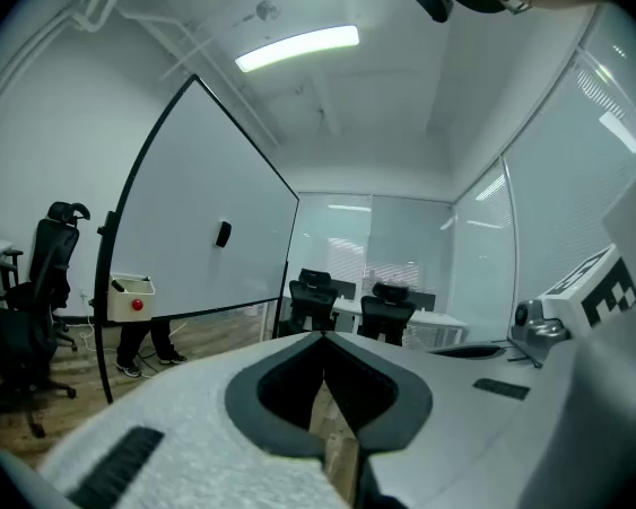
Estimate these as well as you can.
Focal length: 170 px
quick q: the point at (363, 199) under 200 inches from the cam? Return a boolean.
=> True
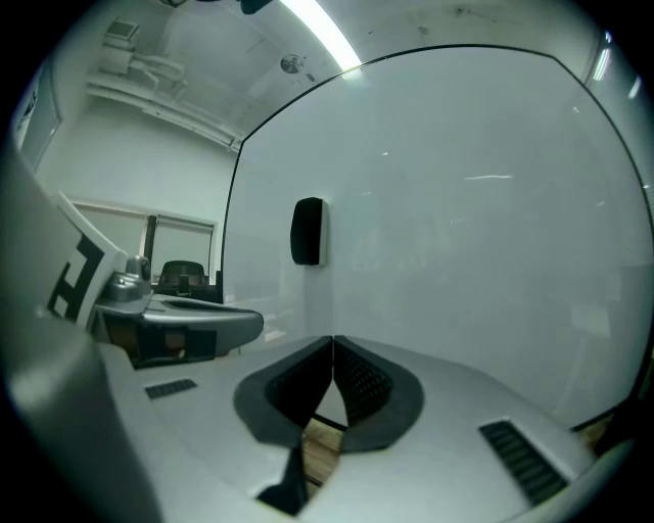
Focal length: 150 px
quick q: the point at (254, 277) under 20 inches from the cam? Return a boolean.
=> True
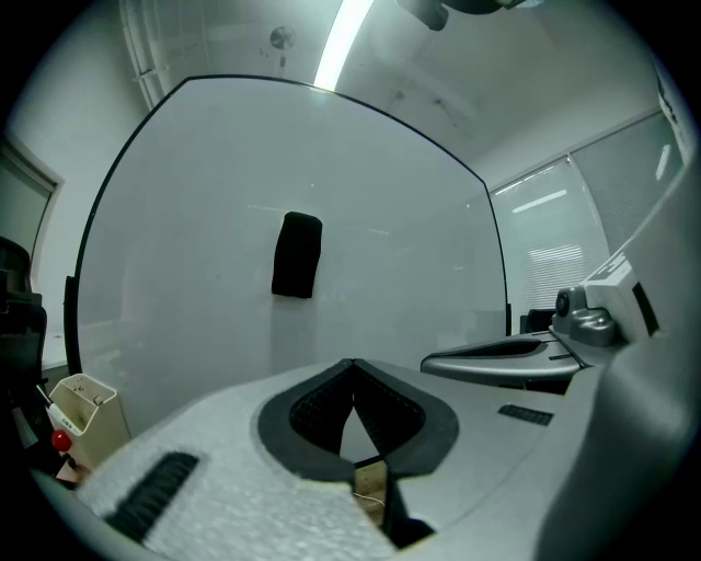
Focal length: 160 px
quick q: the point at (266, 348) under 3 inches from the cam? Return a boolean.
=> False
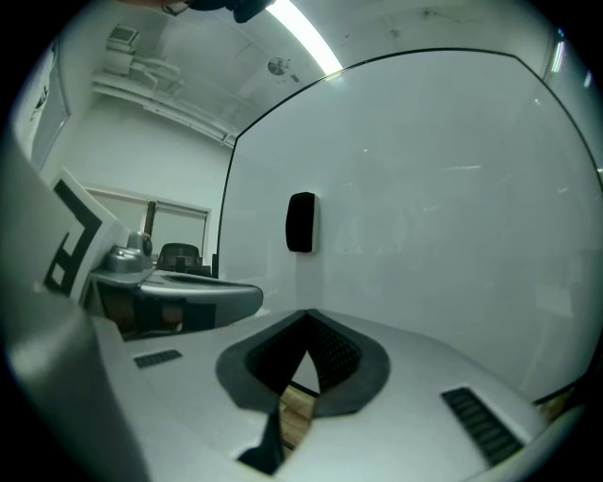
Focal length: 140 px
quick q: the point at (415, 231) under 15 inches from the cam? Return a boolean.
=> True
